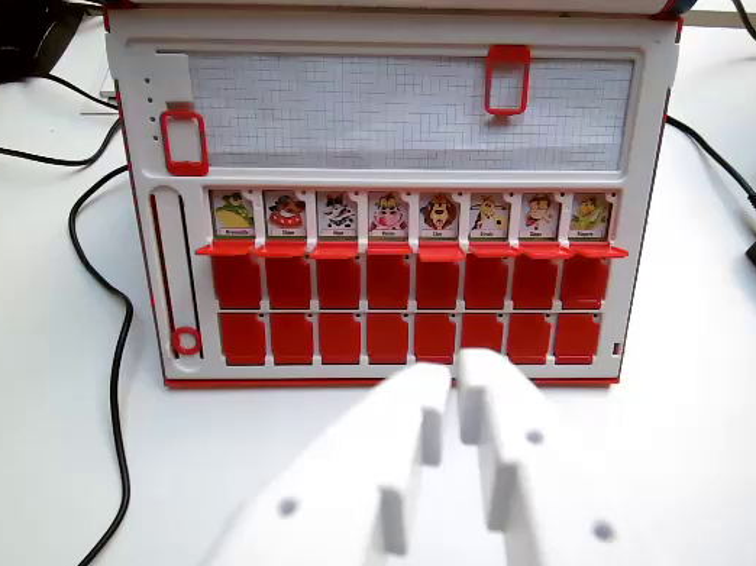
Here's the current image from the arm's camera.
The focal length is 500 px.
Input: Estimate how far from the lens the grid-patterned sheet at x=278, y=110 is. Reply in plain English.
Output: The grid-patterned sheet at x=278, y=110 sits 28.5 cm from the camera.
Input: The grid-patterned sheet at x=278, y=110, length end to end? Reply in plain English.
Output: From one end to the other, the grid-patterned sheet at x=278, y=110 is roughly 24.2 cm.
